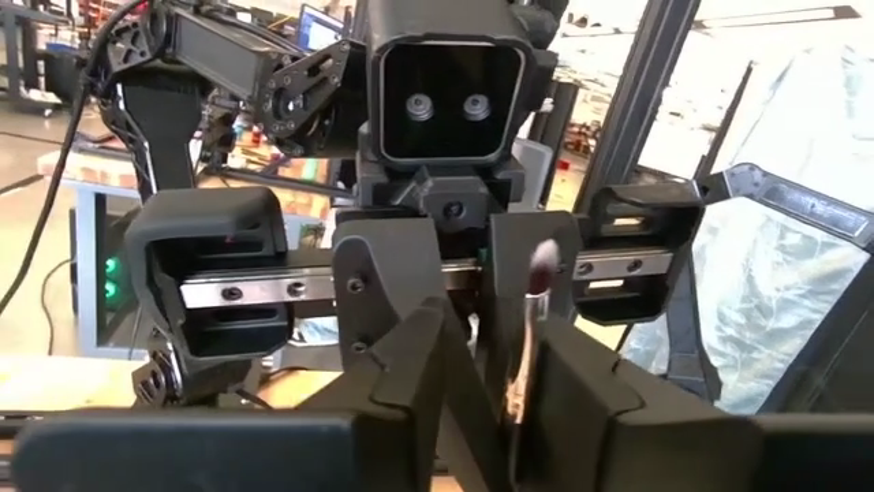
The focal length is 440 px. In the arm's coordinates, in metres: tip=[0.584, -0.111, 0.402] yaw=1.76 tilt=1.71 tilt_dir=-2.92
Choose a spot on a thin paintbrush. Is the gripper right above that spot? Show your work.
Thin paintbrush: at (529, 328)
Where the gripper would land: (475, 346)
Error right in the picture: about 0.005 m
Error up in the picture: about -0.020 m, after correcting for the viewing angle (in raw pixels, the point is above the landing spot)
Picture right, in the arm's axes = (cos(yaw), sin(yaw)) = (cos(1.76), sin(1.76)) = (-0.188, 0.982)
Picture up, in the arm's axes = (-sin(yaw), cos(yaw)) = (-0.982, -0.188)
Move = error right * picture right + error up * picture up = 0.005 * (-0.188, 0.982) + (-0.020) * (-0.982, -0.188) = (0.019, 0.009) m
New position = tip + move = (0.584, -0.111) + (0.019, 0.009) = (0.603, -0.102) m
Length of the move = sqrt(0.019^2 + 0.009^2) = 0.021 m
Lined up (within 0.02 m)? 0.021 >= 0.02, so no
